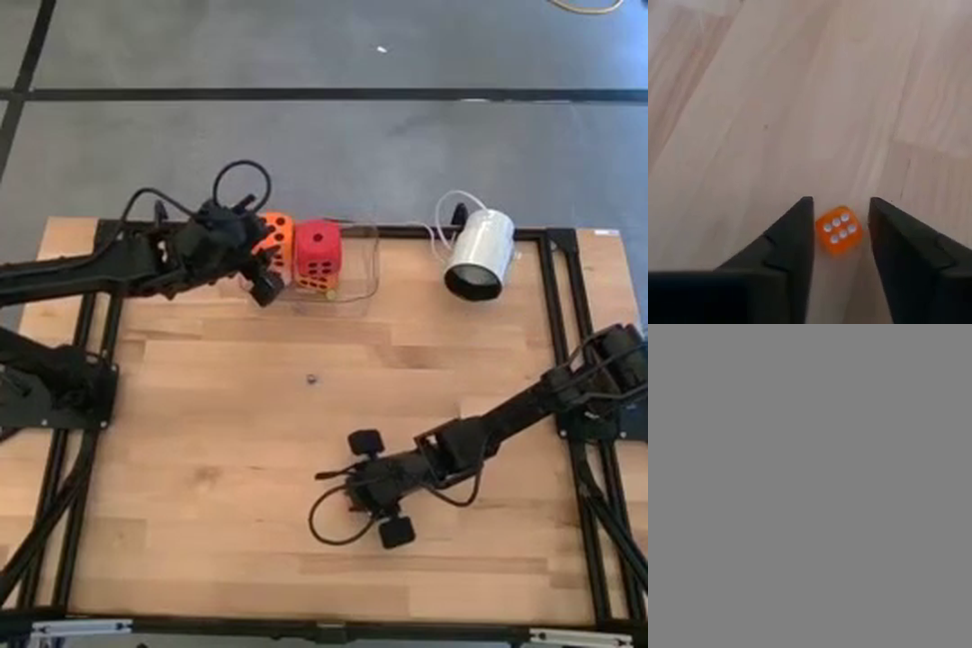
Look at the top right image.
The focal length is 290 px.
fingertips—the tiny orange die at <837, 226> distance?
=> approx. 0.7 cm
